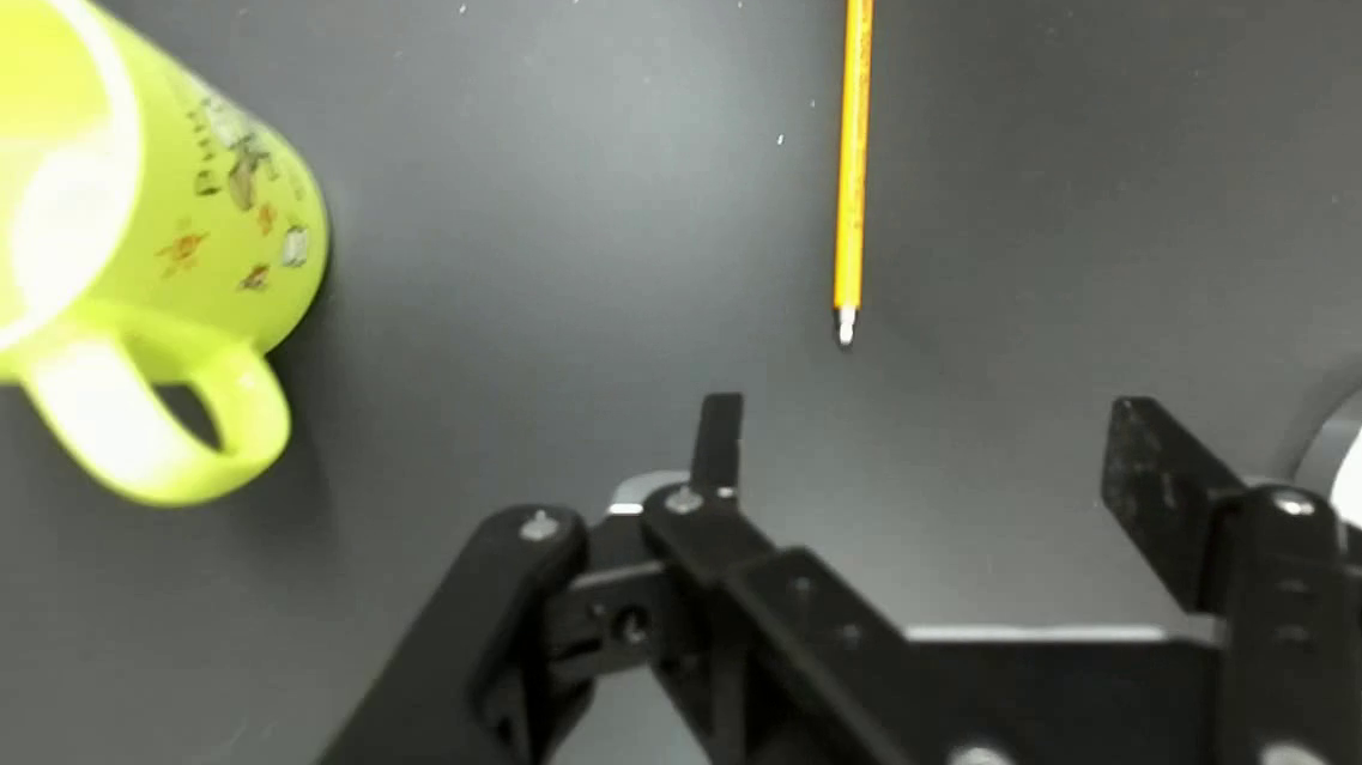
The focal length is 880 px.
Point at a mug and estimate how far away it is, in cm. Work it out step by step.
Location: (228, 177)
Opposite edges: (164, 52), (164, 505)
Size in pixels = 505 - 52 = 453 px
Physical size: about 9.7 cm
Distance from the camera = focal length * physical size / size in pixels = 880 * 9.7 / 453 = 18.8 cm
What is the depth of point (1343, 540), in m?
0.115
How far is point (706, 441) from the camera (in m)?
0.141
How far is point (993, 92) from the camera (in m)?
0.287
